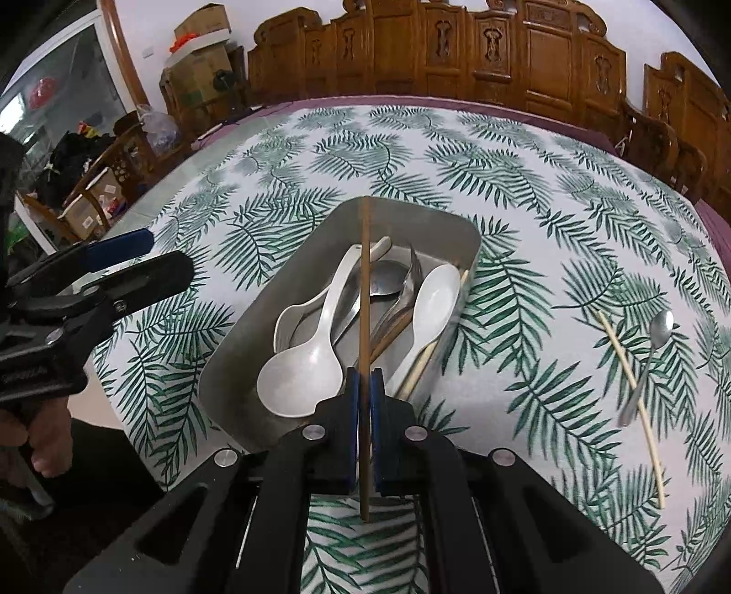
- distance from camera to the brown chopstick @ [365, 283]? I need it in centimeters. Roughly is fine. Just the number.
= 16
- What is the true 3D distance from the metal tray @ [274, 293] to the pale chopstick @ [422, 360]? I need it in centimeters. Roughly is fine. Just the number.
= 11
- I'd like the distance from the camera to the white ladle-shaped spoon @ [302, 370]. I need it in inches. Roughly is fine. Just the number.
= 7
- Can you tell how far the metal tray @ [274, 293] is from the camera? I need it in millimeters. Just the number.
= 194
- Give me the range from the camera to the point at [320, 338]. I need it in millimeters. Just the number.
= 199
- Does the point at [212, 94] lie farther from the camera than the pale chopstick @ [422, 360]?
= yep
